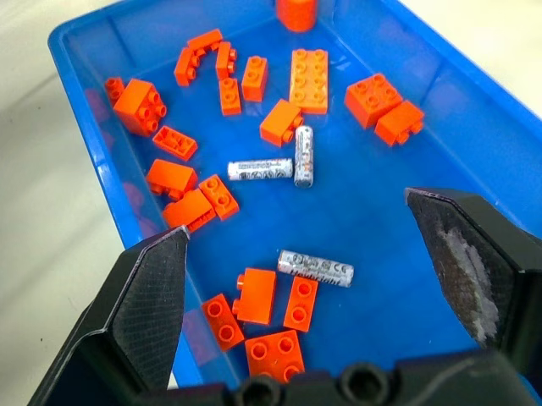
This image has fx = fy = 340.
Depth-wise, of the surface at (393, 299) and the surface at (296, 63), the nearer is the surface at (393, 299).
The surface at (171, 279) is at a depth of 8.6 centimetres.
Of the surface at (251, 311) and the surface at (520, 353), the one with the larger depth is the surface at (251, 311).
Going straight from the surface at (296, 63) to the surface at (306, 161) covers 9.1 centimetres.
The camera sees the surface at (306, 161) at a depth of 23.5 centimetres.
